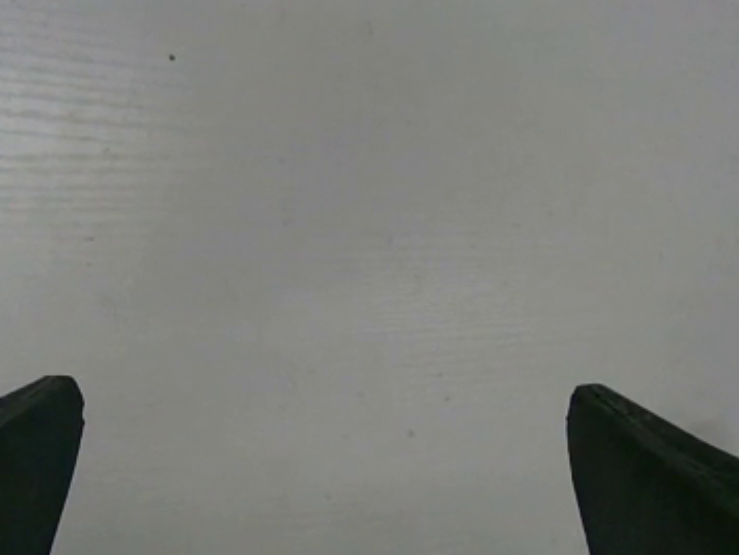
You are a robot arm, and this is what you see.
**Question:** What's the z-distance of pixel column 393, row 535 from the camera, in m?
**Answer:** 0.301m or so.

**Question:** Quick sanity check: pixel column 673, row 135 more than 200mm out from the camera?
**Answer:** yes

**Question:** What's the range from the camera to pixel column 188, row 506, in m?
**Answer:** 0.277m from the camera.

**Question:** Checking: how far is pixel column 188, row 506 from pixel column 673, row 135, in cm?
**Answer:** Close to 25.5cm.

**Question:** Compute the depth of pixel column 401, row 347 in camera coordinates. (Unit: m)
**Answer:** It's about 0.308m away.

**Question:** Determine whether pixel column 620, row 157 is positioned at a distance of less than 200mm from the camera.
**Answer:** no

